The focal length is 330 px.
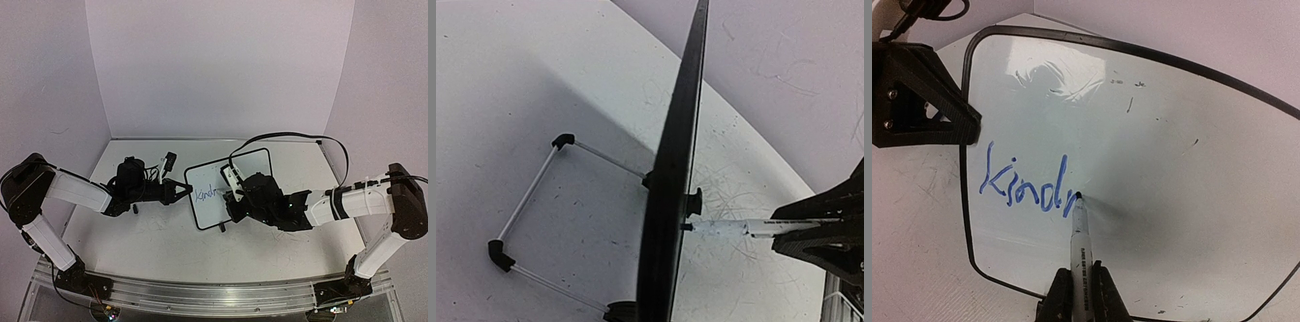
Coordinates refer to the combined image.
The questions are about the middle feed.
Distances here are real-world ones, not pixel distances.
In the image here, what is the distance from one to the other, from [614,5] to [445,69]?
0.53m

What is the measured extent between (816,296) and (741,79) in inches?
18.27

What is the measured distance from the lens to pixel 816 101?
0.62 meters

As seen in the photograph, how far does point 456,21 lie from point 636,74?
0.30m

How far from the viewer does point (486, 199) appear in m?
0.25

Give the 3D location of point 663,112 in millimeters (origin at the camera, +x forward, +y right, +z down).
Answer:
(505, 22, -74)

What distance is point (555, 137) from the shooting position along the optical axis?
1.125ft

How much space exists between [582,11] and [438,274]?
57.5cm

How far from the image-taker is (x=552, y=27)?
0.50 meters

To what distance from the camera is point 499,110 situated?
1.059 feet

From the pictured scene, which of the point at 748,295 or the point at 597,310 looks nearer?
the point at 597,310

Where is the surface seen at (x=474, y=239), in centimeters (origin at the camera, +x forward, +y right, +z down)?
(22.2, -13.4, 5.8)

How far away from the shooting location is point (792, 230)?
0.538 ft

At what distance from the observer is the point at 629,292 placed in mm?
267

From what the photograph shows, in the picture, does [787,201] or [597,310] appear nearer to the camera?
[597,310]

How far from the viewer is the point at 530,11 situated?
1.651 feet

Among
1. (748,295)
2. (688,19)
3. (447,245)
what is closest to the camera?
(447,245)

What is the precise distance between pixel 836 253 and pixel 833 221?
1.14 inches

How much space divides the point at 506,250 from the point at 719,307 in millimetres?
213

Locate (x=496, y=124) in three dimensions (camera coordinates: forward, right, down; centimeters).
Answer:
(30.8, -15.5, -3.8)

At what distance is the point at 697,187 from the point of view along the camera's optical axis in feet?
1.38

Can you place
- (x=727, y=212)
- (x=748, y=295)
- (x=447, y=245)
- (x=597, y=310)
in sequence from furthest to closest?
1. (x=727, y=212)
2. (x=748, y=295)
3. (x=597, y=310)
4. (x=447, y=245)
